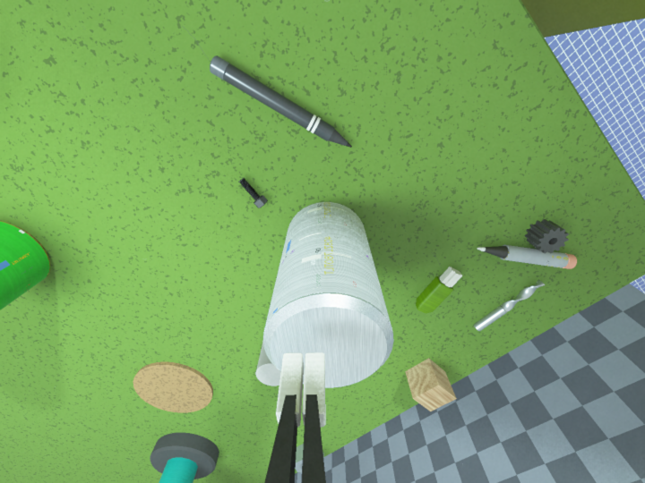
jaw tips to the marker at 531,256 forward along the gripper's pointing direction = 12.4 cm
jaw tips to the bolt at 253,193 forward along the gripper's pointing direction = 13.5 cm
fingertips to the plug at 437,291 along approach axis = 12.0 cm
